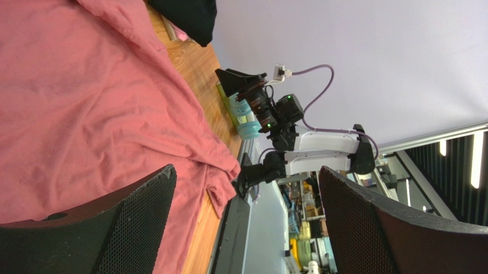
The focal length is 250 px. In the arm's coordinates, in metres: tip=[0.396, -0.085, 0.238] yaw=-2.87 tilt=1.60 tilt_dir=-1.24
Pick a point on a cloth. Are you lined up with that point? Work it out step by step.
Cloth: pixel (102, 118)
Where the gripper would land, going straight down: (15, 233)
Error right in the image ≈ 0.012 m
Error up in the image ≈ 0.168 m
Image right, in the arm's axes = (cos(yaw), sin(yaw)) = (cos(-2.87), sin(-2.87)) = (-0.963, -0.268)
Image up, in the arm's axes = (-sin(yaw), cos(yaw)) = (0.268, -0.963)
Move = error right × image right + error up × image up = 0.012 × (-0.963, -0.268) + 0.168 × (0.268, -0.963) = (0.033, -0.165) m
New position = tip + move = (0.396, -0.085) + (0.033, -0.165) = (0.429, -0.250) m
Length of the move = √(0.033² + (-0.165)²) = 0.168 m
Lined up (within 0.02 m)? 0.168 ≥ 0.02, so no
